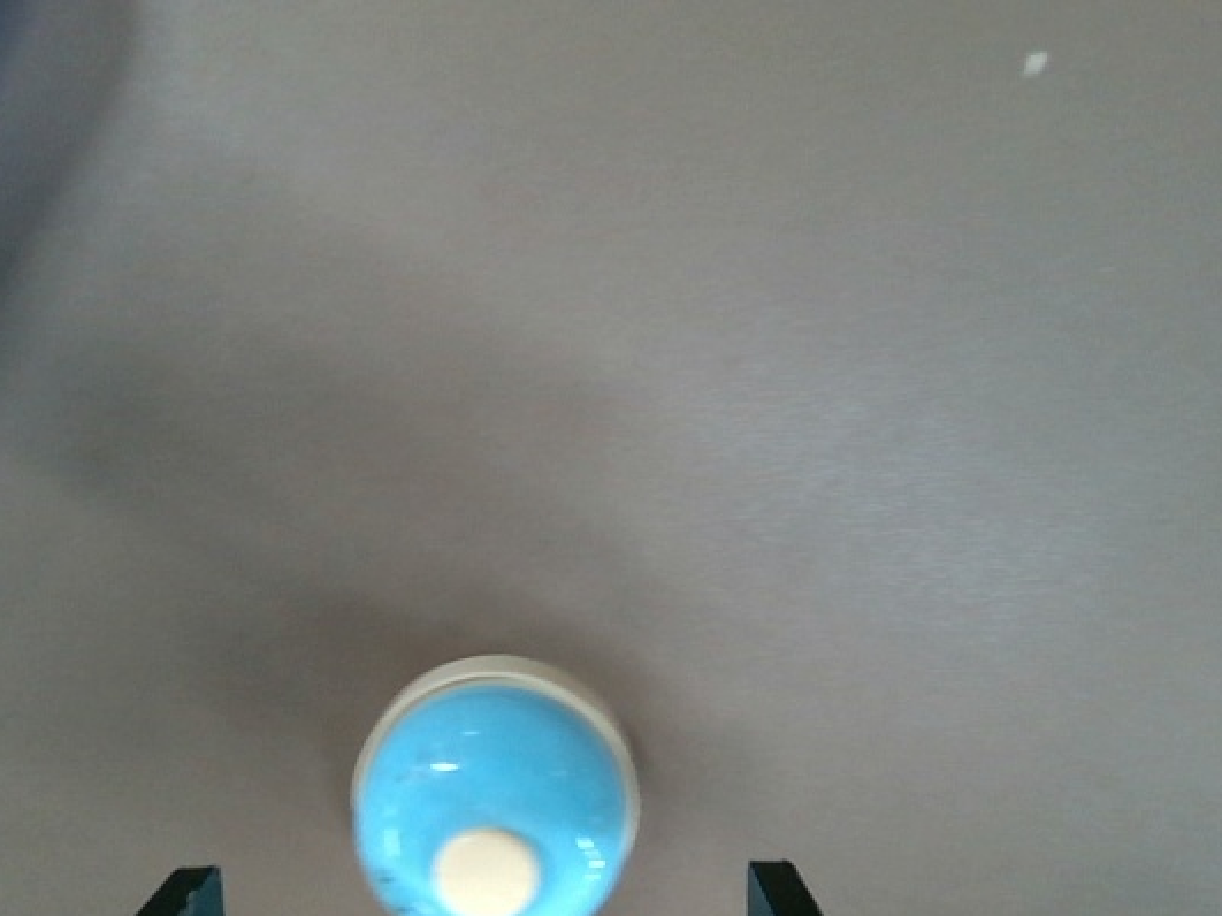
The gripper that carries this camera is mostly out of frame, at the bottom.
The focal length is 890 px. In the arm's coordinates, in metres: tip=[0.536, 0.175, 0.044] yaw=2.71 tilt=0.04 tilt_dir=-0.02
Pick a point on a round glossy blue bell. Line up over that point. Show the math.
Round glossy blue bell: pixel (493, 802)
Where the gripper would land: (489, 861)
Offset right in the picture ≈ 0.001 m
Offset up in the picture ≈ 0.010 m
Picture right, in the arm's axes = (cos(yaw), sin(yaw)) = (cos(2.71), sin(2.71)) = (-0.908, 0.418)
Picture up, in the arm's axes = (-sin(yaw), cos(yaw)) = (-0.418, -0.908)
Move = offset right × picture right + offset up × picture up = 0.001 × (-0.908, 0.418) + 0.010 × (-0.418, -0.908) = (-0.005, -0.009) m
New position = tip + move = (0.536, 0.175) + (-0.005, -0.009) = (0.531, 0.166) m
Distance to move = √((-0.005)² + (-0.009)²) = 0.010 m
Lined up already (within 0.02 m)? 0.010 < 0.02, so yes
